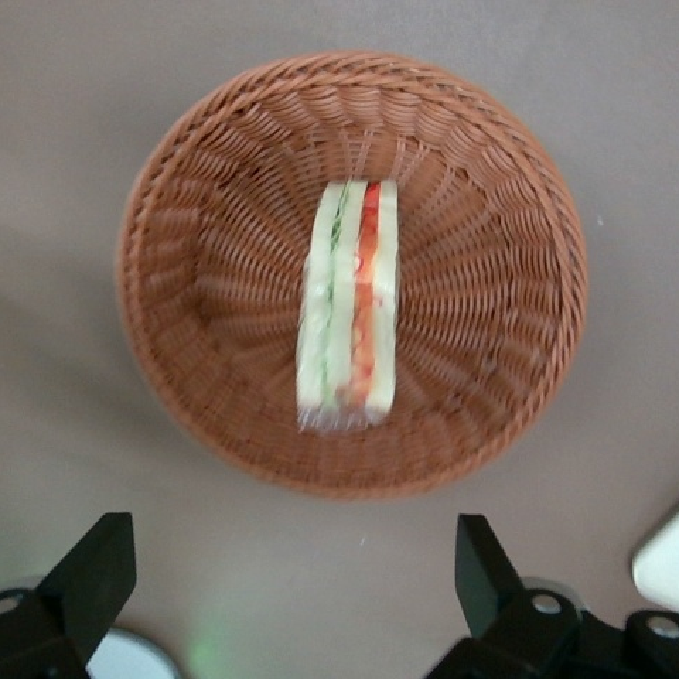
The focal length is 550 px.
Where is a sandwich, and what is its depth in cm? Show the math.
Position in the image: (350, 304)
Endpoints: (302, 303), (398, 307)
Span in pixels = √((398 - 302)² + (307 - 303)²) = 96 px
Actual span ≈ 5.3 cm
Distance from the camera = focal length · actual span / span in pixels = 550 · 5.3 / 96 = 30.4 cm
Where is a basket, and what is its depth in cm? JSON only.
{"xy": [174, 361], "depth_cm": 38.7}
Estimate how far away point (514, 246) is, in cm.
34.9
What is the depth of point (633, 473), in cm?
43.4
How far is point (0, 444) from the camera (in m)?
0.493
